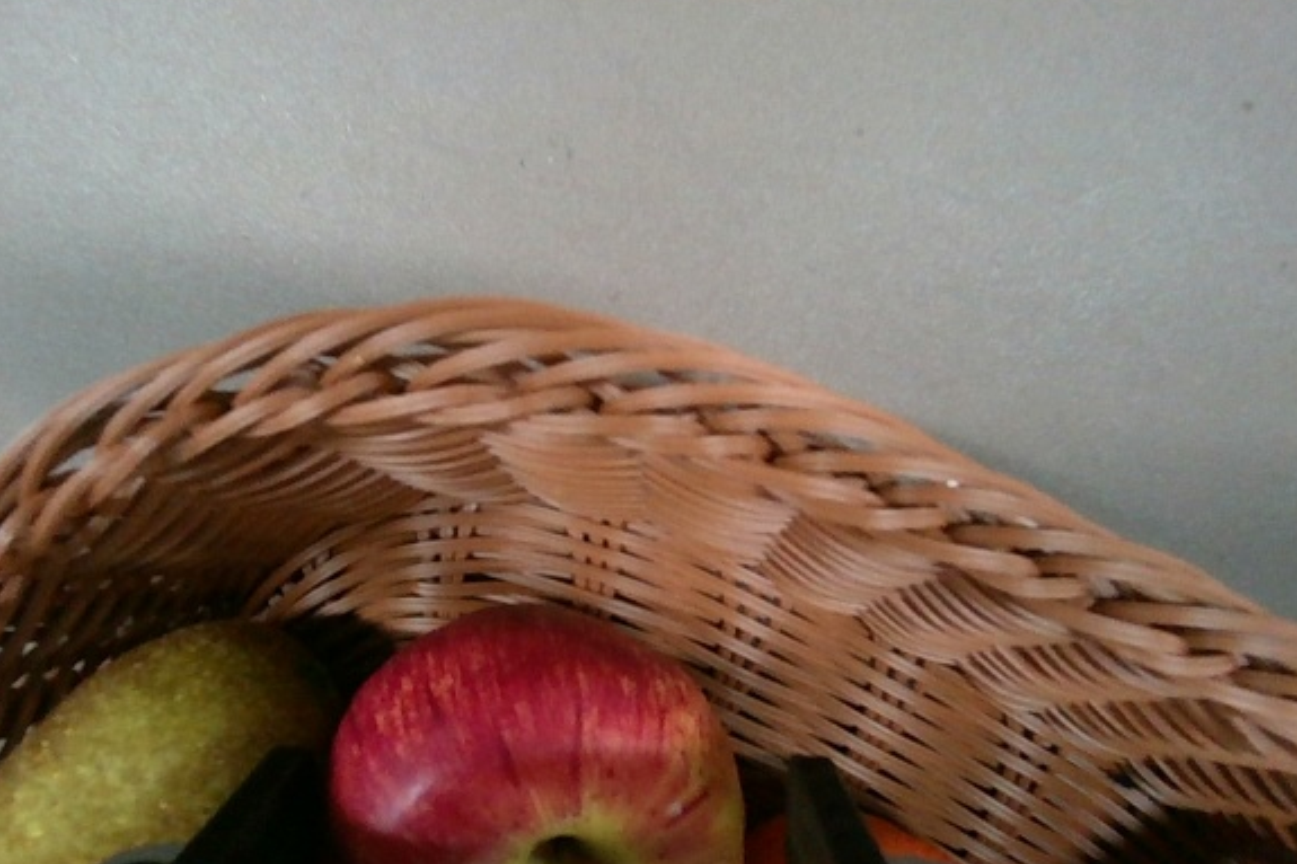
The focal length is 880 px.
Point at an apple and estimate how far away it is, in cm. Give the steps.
Position in the image: (533, 808)
Edge pixels: (332, 808), (740, 808)
Span in the image = 740 - 332 = 408 px
Physical span ~ 6.3 cm
Depth = focal length * physical span / span in the image = 880 * 6.3 / 408 = 13.6 cm
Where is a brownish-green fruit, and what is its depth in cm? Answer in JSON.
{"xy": [125, 756], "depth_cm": 13.7}
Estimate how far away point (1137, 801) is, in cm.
17.9
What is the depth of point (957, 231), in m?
0.173
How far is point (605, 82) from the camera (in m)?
0.174
